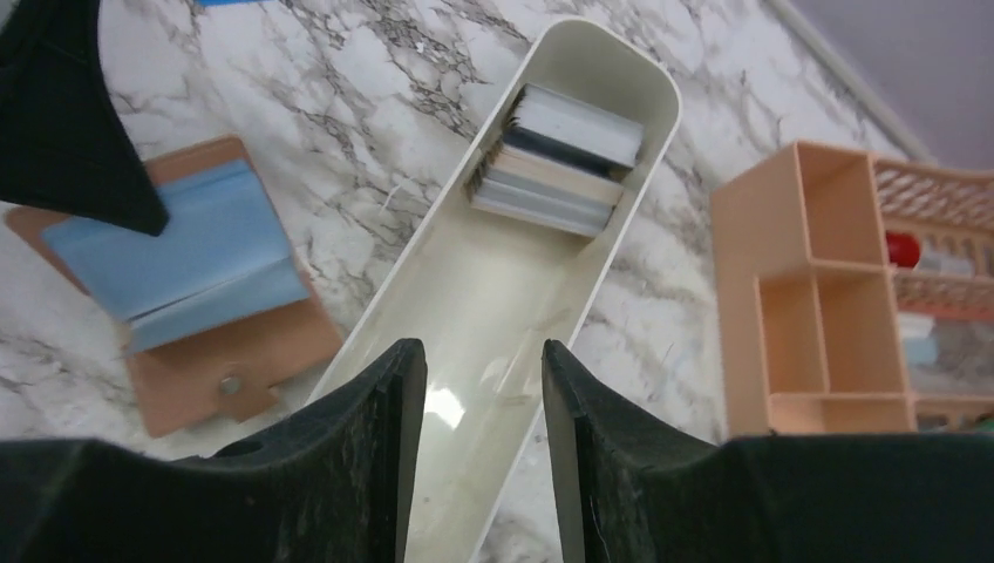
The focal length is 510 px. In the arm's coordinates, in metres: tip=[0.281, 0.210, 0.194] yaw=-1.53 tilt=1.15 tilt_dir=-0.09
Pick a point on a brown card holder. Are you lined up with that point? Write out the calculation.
Brown card holder: at (209, 374)
Where the gripper would land if it went straight down: (414, 387)
Error right in the image ≈ -0.110 m
Error up in the image ≈ 0.002 m
Image right, in the arm's axes = (cos(yaw), sin(yaw)) = (cos(-1.53), sin(-1.53)) = (0.041, -0.999)
Image up, in the arm's axes = (-sin(yaw), cos(yaw)) = (0.999, 0.041)
Move = error right * image right + error up * image up = -0.110 * (0.041, -0.999) + 0.002 * (0.999, 0.041) = (-0.003, 0.110) m
Target = tip + move = (0.281, 0.210) + (-0.003, 0.110) = (0.278, 0.320) m
Length of the move = sqrt((-0.003)^2 + 0.110^2) = 0.110 m
Lined up (within 0.02 m)? 0.110 >= 0.02, so no
